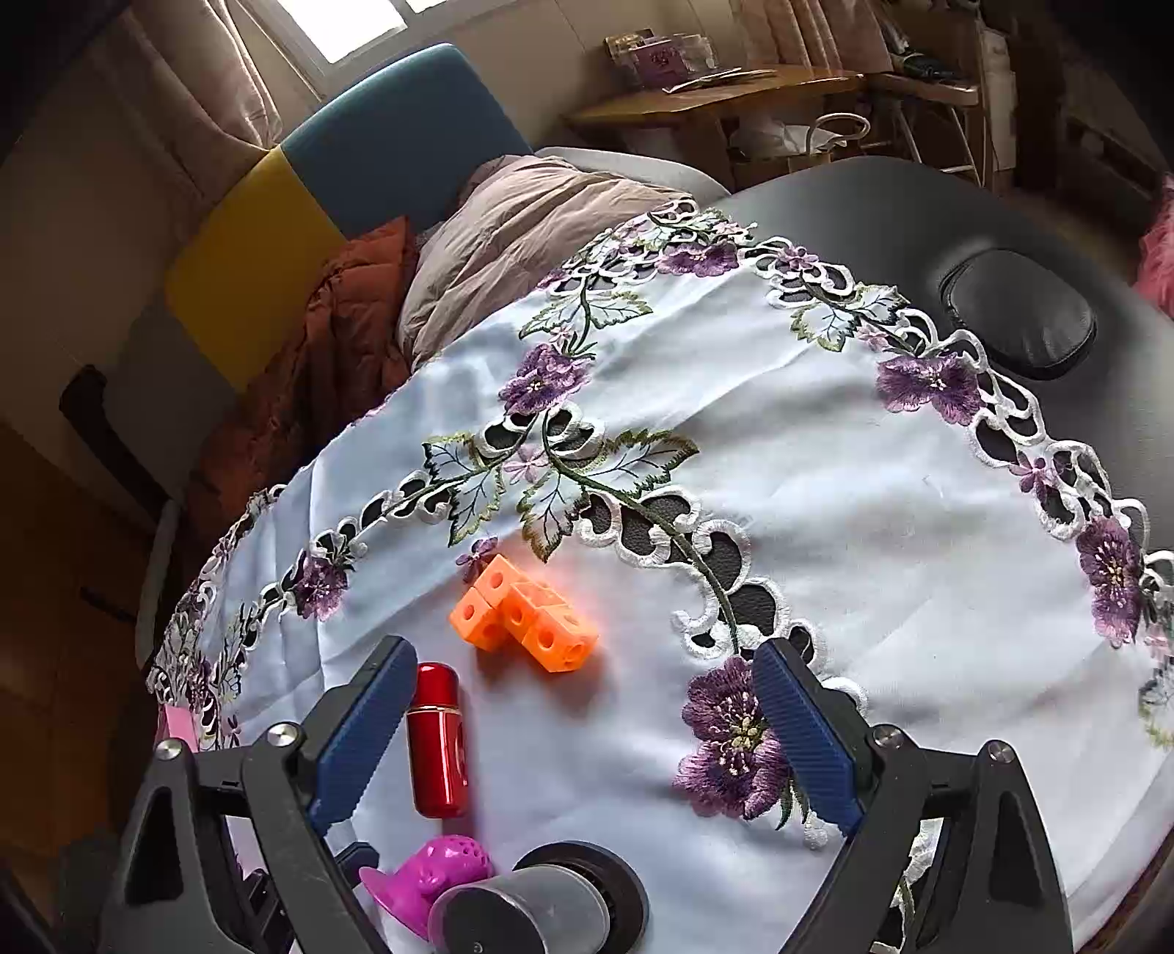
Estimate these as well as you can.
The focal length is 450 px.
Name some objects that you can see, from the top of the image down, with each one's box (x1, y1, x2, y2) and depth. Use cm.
white embroidered tablecloth: [149, 202, 1174, 954], 20.8 cm
brown jacket: [177, 218, 417, 581], 50.9 cm
orange cube block: [473, 555, 531, 608], 20.1 cm
orange cube block: [500, 582, 561, 641], 18.9 cm
orange cube block: [449, 588, 510, 652], 19.2 cm
orange cube block: [521, 605, 598, 673], 17.0 cm
red lipstick tube: [406, 663, 468, 818], 16.0 cm

